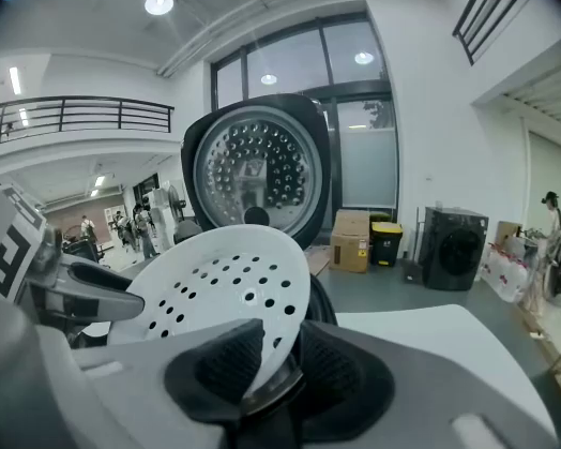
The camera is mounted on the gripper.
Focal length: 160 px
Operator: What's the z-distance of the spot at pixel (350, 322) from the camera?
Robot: 34.2 centimeters
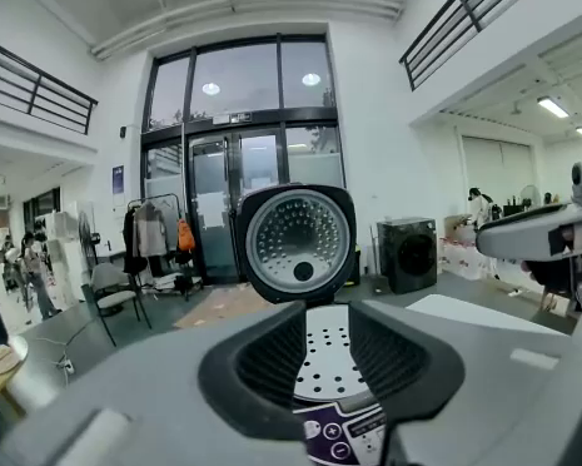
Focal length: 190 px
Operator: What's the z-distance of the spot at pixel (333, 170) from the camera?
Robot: 281.0 centimeters
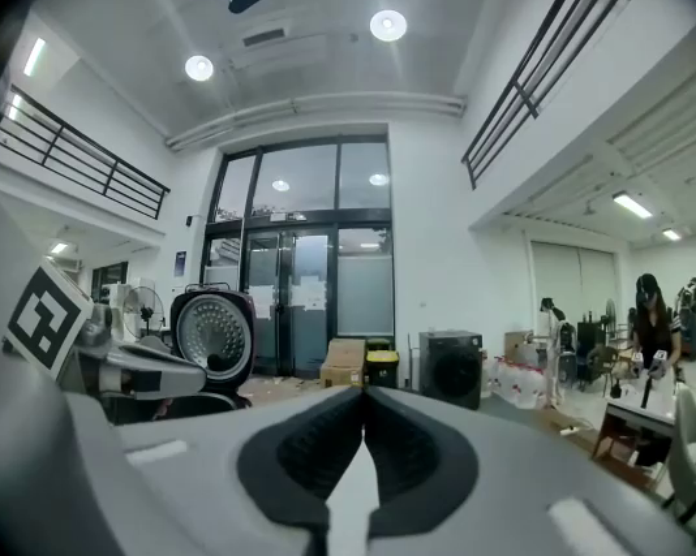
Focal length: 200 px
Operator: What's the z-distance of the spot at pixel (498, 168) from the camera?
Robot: 175.7 centimeters
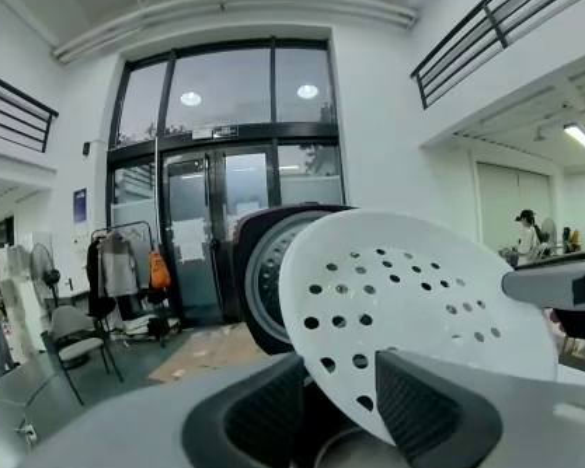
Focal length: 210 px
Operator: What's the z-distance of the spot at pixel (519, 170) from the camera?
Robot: 275.1 centimeters
